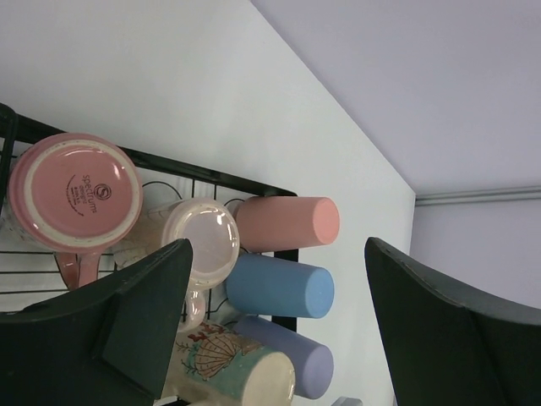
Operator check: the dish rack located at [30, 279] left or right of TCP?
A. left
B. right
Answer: A
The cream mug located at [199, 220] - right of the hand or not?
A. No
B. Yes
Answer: A
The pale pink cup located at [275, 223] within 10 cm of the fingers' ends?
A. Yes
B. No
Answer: B
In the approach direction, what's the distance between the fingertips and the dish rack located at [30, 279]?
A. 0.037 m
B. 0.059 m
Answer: B
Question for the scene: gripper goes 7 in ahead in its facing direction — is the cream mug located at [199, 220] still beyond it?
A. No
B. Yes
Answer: A
